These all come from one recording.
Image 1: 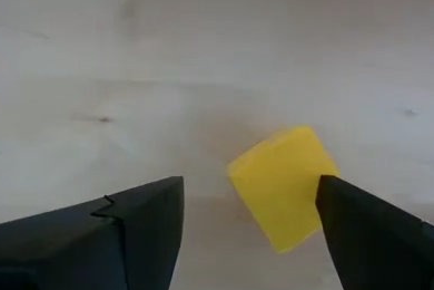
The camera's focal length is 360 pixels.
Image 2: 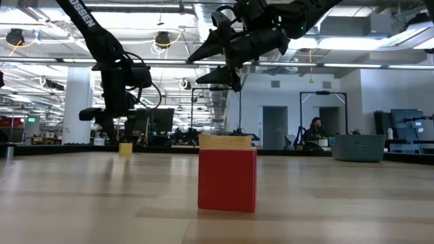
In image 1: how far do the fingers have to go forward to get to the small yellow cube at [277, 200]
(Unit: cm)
0.6 cm
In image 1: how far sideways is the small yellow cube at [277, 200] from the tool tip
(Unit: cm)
0.9 cm right
